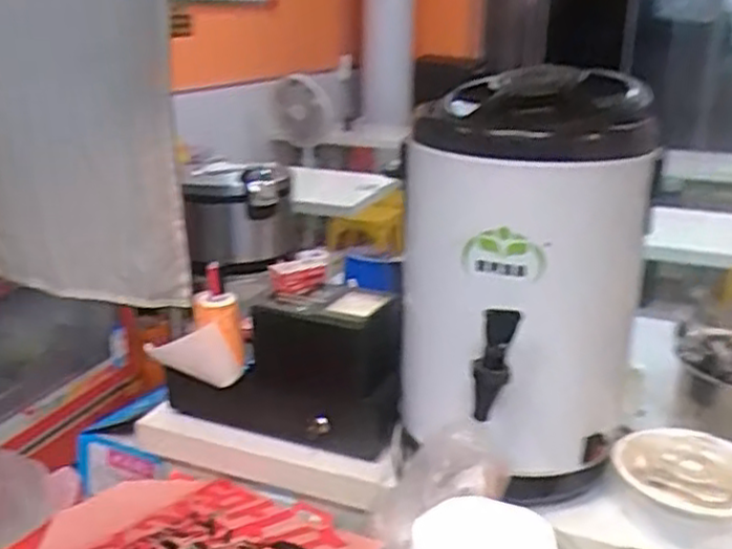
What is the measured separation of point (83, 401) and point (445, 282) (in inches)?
78.11

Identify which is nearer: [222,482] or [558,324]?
[558,324]

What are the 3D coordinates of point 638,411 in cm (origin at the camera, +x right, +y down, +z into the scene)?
(40.8, 20.5, 115.4)

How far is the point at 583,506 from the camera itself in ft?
3.065

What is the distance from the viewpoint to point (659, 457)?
2.995 ft

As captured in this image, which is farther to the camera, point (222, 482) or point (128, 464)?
point (128, 464)

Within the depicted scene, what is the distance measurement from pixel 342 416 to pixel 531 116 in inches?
18.00

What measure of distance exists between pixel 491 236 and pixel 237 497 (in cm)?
49.8

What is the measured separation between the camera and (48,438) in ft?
8.281

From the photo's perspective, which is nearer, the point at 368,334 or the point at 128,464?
the point at 368,334

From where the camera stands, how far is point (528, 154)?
35.00 inches

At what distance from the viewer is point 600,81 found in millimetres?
926

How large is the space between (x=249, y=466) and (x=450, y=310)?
15.03 inches

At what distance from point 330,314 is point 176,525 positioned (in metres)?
0.327

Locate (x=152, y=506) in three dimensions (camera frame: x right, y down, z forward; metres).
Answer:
(-0.282, 0.307, 1.016)

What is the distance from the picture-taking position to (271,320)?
3.509 feet

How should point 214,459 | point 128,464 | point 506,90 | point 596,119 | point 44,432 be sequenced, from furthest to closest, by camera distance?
point 44,432 → point 128,464 → point 214,459 → point 506,90 → point 596,119

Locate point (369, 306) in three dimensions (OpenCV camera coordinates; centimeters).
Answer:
(0.5, 4.5, 107.0)

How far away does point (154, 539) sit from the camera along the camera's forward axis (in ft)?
3.040

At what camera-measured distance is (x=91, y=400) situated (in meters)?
2.578

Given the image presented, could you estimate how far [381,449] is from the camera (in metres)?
1.027

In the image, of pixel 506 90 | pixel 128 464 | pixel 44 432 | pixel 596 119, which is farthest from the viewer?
pixel 44 432

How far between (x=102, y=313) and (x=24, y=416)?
1.662ft
